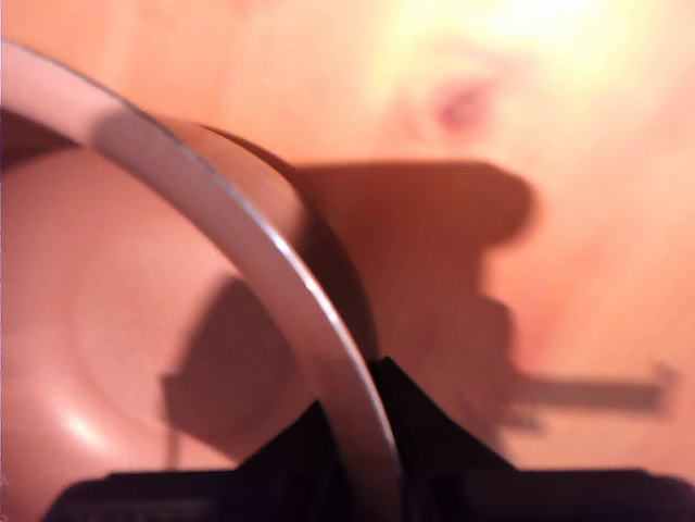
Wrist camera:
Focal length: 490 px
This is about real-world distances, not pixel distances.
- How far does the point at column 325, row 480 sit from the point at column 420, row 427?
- 1in
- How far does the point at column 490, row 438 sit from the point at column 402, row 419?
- 4in
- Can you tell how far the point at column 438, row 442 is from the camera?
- 3in
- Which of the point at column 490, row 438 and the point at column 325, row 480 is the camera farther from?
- the point at column 490, row 438
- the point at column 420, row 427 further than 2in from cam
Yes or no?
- yes
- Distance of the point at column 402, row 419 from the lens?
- 4in
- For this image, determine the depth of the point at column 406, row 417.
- 4in
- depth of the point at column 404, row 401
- 4in
